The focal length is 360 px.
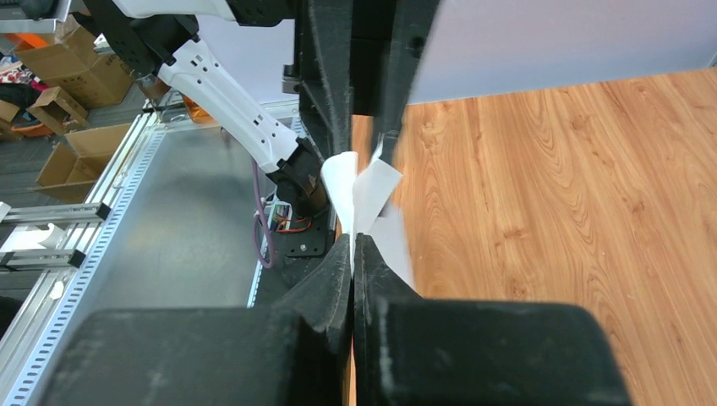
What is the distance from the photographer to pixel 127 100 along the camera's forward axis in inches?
107.11

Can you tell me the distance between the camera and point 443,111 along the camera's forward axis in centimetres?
73.6

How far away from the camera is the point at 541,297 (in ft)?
1.61

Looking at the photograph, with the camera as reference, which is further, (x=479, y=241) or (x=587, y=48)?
(x=587, y=48)

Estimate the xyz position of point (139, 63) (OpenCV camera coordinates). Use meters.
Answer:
(-0.262, -0.166, 0.436)

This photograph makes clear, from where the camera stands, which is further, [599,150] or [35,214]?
[35,214]

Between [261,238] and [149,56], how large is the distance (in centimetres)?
33.1

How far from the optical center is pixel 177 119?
3.021 ft

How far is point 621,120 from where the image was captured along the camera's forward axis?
63.0cm

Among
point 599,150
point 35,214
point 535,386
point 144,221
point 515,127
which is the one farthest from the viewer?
point 35,214

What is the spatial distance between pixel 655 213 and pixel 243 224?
663 millimetres

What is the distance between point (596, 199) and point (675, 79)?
1.063ft

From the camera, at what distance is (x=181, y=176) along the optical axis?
2.591ft

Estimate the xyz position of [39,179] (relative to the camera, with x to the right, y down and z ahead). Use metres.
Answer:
(-0.975, -0.065, 1.110)

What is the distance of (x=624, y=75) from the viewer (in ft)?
2.39

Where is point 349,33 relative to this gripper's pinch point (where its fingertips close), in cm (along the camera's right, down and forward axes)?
(0.4, -9.3, 1.2)

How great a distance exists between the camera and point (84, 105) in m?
2.71

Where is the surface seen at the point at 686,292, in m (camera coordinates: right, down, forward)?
(0.421, 0.116, 0.456)

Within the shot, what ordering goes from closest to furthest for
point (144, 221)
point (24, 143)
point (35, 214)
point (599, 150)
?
point (599, 150)
point (144, 221)
point (35, 214)
point (24, 143)

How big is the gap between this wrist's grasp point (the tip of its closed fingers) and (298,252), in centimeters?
46.1

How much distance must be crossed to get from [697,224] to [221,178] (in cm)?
80.5

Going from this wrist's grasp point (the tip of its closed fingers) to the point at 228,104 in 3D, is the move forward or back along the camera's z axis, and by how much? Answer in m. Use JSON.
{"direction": "forward", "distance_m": 0.329}

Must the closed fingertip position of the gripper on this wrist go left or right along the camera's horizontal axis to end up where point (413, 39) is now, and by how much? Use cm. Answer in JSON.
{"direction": "right", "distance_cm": 3.3}

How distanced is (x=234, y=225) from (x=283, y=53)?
0.37m

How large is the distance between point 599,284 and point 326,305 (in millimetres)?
534

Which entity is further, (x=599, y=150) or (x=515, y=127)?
(x=515, y=127)

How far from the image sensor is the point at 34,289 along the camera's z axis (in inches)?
27.24
